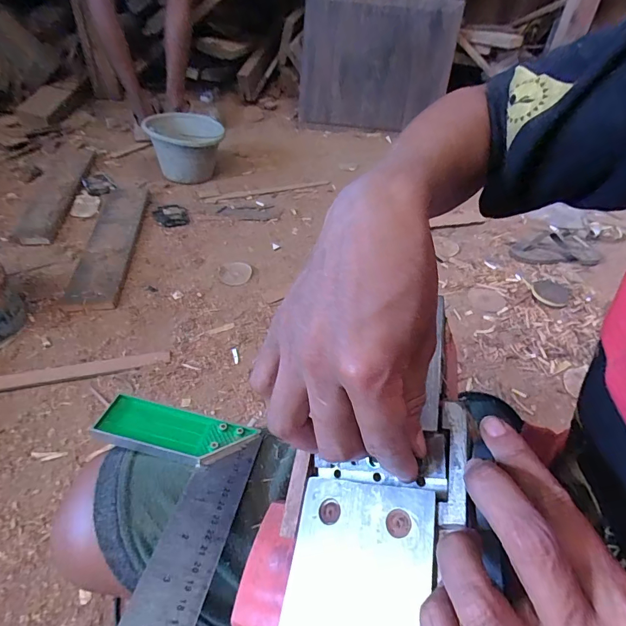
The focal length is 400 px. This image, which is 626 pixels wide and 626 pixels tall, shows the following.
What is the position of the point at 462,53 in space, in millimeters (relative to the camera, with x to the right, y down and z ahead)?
(732, -1269, 1984)

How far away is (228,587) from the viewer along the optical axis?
0.28 meters

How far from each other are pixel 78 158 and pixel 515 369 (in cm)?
163.6

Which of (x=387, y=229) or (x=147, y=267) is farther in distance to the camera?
(x=147, y=267)

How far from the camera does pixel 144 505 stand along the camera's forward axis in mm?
280

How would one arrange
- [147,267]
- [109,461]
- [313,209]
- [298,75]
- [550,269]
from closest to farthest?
[109,461]
[147,267]
[550,269]
[313,209]
[298,75]

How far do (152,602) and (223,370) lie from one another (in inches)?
23.74

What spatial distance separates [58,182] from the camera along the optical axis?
1.31 meters

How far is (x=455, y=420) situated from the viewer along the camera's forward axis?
21.8 centimetres

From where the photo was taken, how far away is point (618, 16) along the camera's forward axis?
202.9 centimetres

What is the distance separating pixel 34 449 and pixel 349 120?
6.265 ft

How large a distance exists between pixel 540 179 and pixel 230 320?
2.444 ft

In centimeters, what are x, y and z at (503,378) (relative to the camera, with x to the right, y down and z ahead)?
(40.8, 14.1, 86.7)

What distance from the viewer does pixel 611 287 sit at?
1.15 meters

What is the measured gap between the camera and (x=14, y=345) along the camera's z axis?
84.9 centimetres

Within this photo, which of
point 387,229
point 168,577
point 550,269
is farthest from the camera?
point 550,269

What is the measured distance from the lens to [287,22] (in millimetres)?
1995

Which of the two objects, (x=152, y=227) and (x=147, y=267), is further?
(x=152, y=227)

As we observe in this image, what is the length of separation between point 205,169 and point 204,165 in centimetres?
2.6

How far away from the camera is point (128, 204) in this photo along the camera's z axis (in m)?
1.28

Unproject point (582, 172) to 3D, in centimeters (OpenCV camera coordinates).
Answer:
(19.1, -9.9, 28.7)

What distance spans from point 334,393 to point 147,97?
90.51 inches

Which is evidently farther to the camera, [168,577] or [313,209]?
[313,209]
